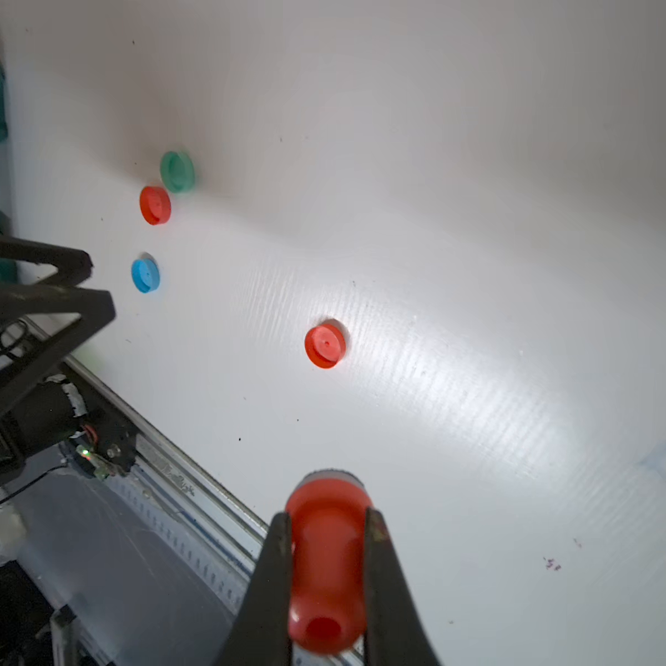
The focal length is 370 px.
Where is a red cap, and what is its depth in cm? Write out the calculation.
Pixel: (324, 343)
Edges: (316, 326), (335, 364)
Size in pixels = sqrt((335 - 316)**2 + (364 - 326)**2) = 42 px
Real size ~ 2.5 cm
Depth = focal length * real size / size in pixels = 370 * 2.5 / 42 = 22.0 cm
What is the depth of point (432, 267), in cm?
19.2
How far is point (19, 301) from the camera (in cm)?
16.4
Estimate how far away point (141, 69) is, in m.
0.246
